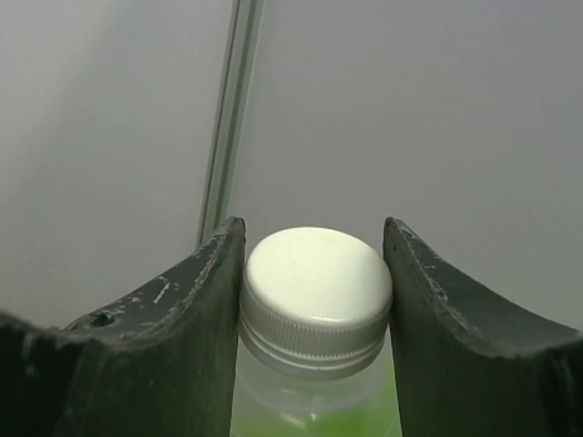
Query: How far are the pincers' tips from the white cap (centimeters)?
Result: 3.3 cm
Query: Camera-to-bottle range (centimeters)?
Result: 12.3 cm
